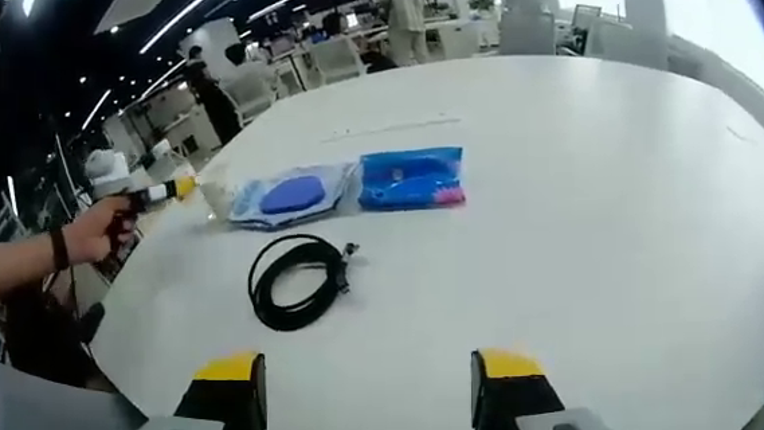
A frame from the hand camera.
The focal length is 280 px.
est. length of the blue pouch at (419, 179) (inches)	5
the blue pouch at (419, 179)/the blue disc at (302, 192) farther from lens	blue disc
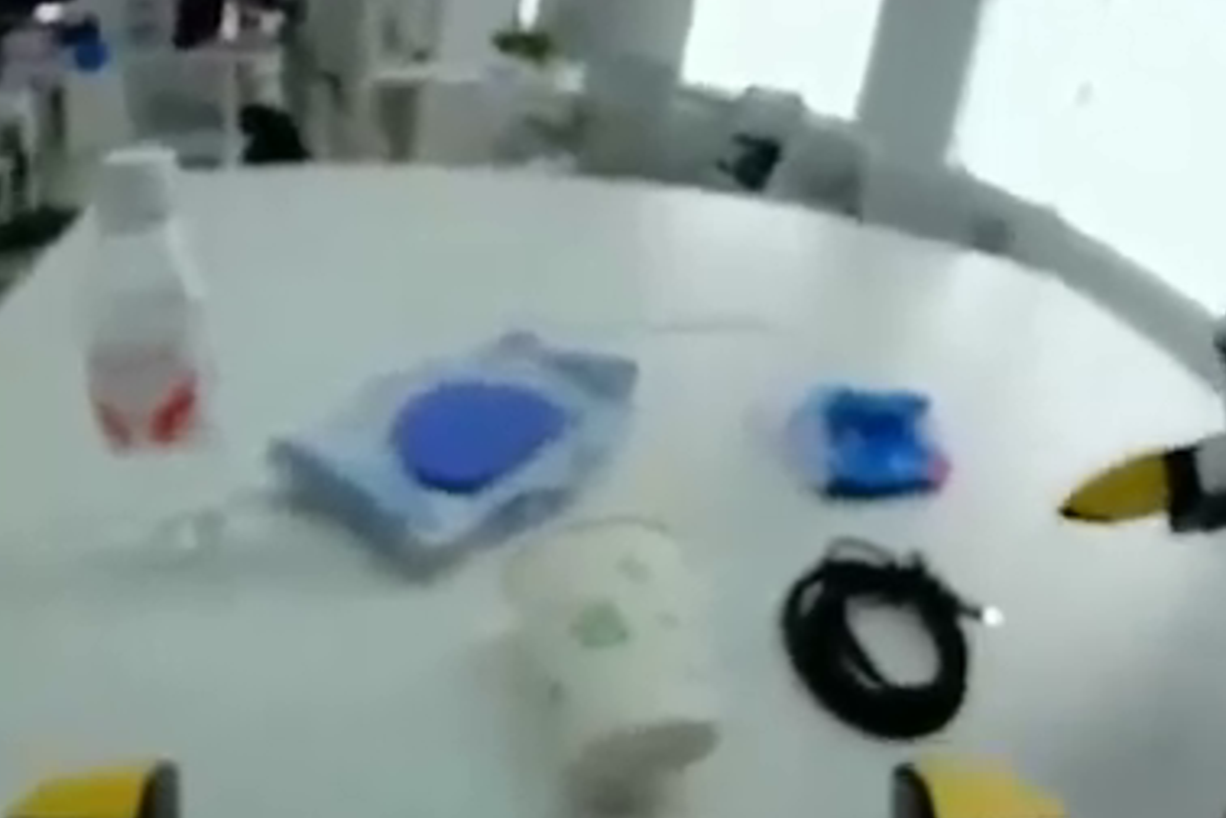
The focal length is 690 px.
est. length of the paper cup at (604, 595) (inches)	4
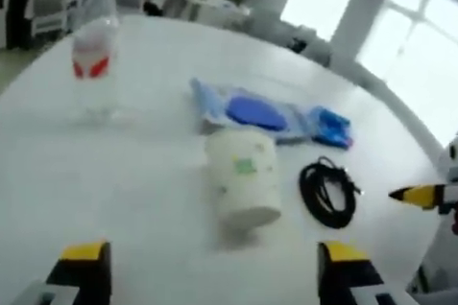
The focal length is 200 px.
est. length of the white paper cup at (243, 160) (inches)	4
